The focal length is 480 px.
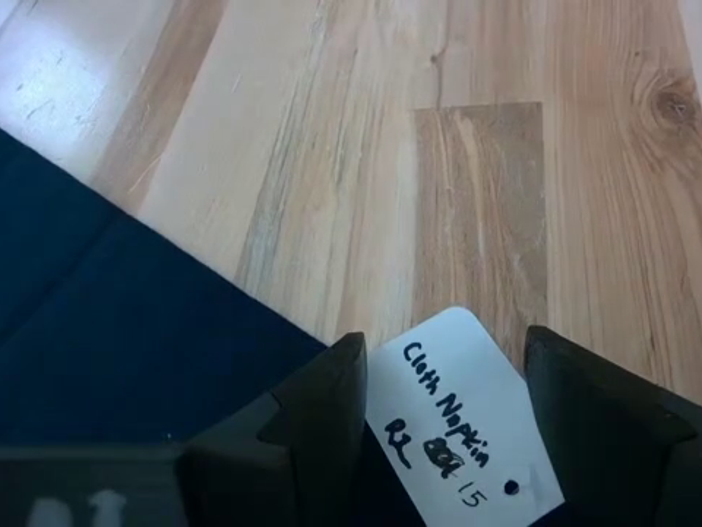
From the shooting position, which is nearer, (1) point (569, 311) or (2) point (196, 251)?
(1) point (569, 311)

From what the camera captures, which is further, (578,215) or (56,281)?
(56,281)

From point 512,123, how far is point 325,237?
0.068 meters

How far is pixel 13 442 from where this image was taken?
13.7cm

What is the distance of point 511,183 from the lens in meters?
0.133

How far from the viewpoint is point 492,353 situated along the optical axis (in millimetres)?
108

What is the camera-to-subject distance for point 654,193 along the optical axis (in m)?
0.119

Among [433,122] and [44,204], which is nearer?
[433,122]

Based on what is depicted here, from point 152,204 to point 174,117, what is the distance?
0.136 feet

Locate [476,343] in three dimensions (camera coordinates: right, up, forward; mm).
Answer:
(30, -19, 111)

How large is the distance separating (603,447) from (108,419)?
12.2 centimetres

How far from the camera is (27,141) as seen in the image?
210mm

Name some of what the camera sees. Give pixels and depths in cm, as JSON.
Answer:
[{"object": "white label", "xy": [461, 417], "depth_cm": 10.0}]

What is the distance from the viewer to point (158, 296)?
148 millimetres

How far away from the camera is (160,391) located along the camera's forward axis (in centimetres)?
13.2

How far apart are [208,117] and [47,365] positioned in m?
0.100

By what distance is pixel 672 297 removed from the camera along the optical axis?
0.105m

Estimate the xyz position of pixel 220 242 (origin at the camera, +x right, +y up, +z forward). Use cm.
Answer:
(-4.1, 0.7, 15.4)
